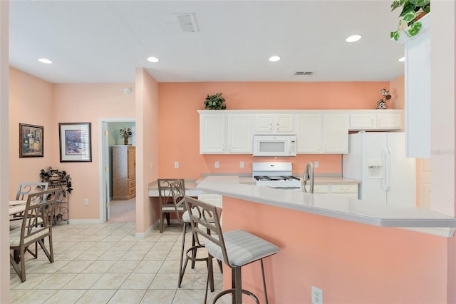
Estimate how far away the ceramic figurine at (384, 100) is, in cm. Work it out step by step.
Edges: (385, 88), (379, 109)
Real span: about 40.1 cm
Span in pixels = sqrt((385 - 379)^2 + (109 - 88)^2) = 22 px
Focal length: about 220 px
Distance from the camera = focal length * real span / span in pixels = 220 * 40.1 / 22 = 401.0 cm
